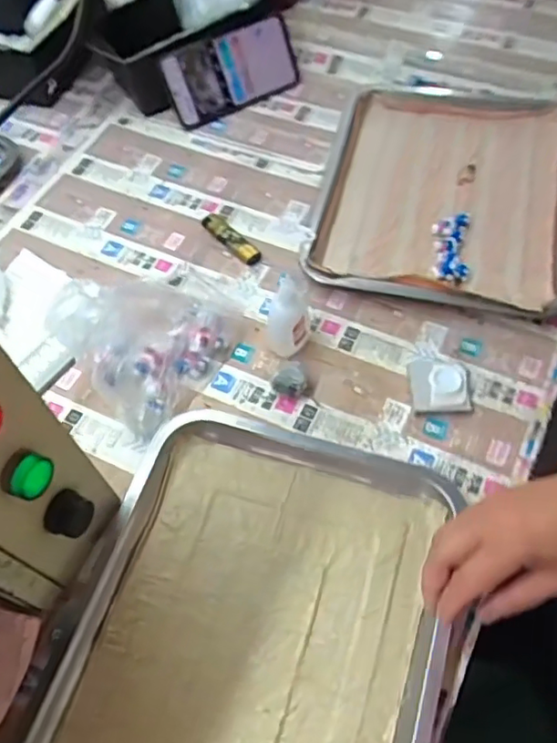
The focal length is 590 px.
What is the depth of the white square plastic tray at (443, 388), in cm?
52.2
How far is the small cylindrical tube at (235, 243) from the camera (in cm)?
61.0
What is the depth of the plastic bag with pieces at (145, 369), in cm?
51.4
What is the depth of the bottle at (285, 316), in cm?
52.3
